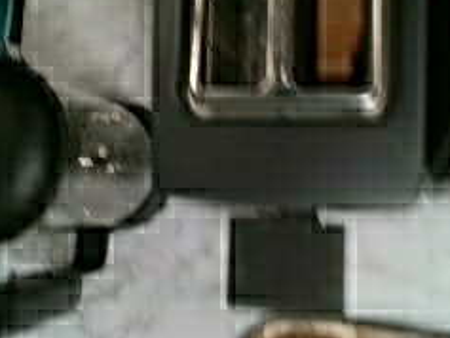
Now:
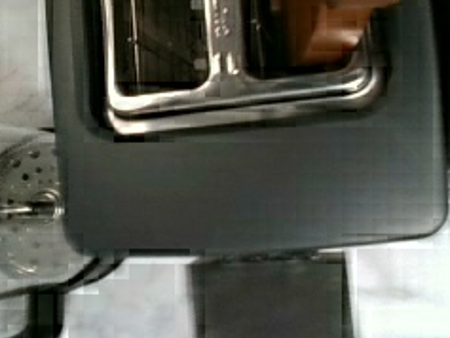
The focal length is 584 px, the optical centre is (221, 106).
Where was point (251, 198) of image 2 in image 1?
[285, 170]
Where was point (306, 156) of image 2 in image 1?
[328, 146]
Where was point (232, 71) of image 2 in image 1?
[283, 80]
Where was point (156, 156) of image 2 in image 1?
[221, 133]
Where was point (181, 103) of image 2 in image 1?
[243, 98]
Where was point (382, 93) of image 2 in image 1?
[386, 112]
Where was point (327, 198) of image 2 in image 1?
[338, 177]
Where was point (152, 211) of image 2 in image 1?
[214, 171]
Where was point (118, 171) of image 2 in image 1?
[192, 140]
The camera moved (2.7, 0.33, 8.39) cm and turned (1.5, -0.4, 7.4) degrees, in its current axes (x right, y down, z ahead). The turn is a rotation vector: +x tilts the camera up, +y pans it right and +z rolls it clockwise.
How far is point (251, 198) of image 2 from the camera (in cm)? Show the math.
In image 1: (285, 170)
Lens distortion: small
Without the rotation = (285, 170) rotated by (-1.5, 0.4, -7.4) degrees = (298, 176)
Parallax in x = 298 - 251 = 47 px
Pixels from centre = 298 - 221 = 77 px
Depth = (focal length * move right - pixels from centre * move ahead) / parallax = (584 * 2.7 - 77 * 8.39) / 47 = (1576.8 - 646.03) / 47 = 930.77 / 47 = 19.8 cm
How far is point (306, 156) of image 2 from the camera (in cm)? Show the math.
In image 1: (328, 146)
Lens distortion: small
Without the rotation = (328, 146) rotated by (-1.5, 0.4, -7.4) degrees = (338, 147)
Parallax in x = 338 - 306 = 32 px
Pixels from centre = 338 - 221 = 117 px
Depth = (focal length * move right - pixels from centre * move ahead) / parallax = (584 * 2.7 - 117 * 8.39) / 32 = (1576.8 - 981.63) / 32 = 595.17 / 32 = 18.6 cm
